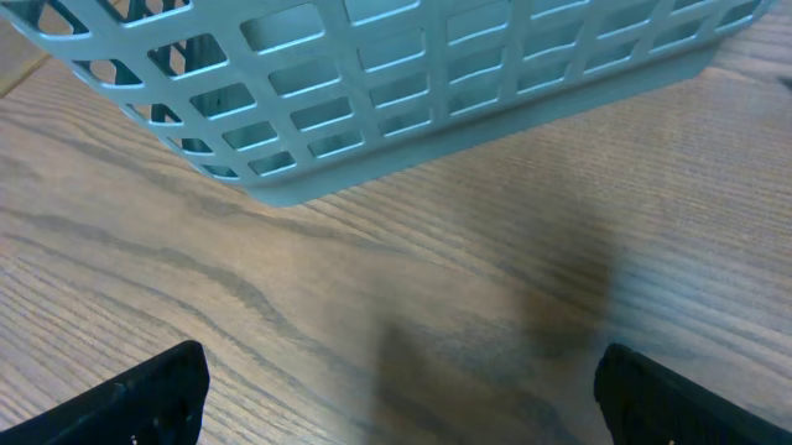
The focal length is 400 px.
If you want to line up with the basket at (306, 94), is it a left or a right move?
Left!
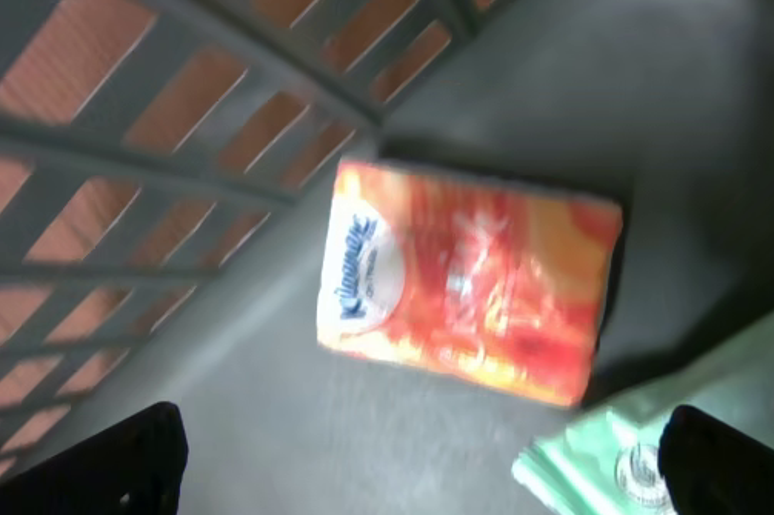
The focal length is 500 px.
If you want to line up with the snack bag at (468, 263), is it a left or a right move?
Right!
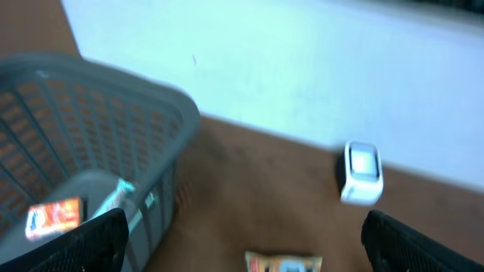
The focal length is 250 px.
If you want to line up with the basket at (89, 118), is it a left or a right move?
Left!
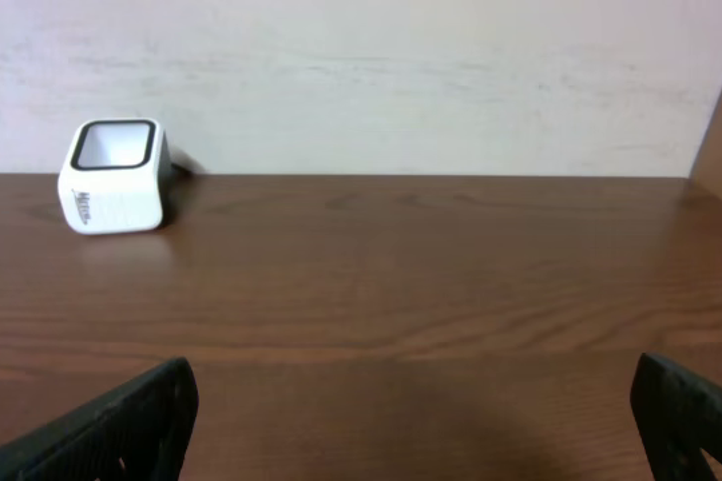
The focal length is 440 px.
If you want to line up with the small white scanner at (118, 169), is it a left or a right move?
Left!
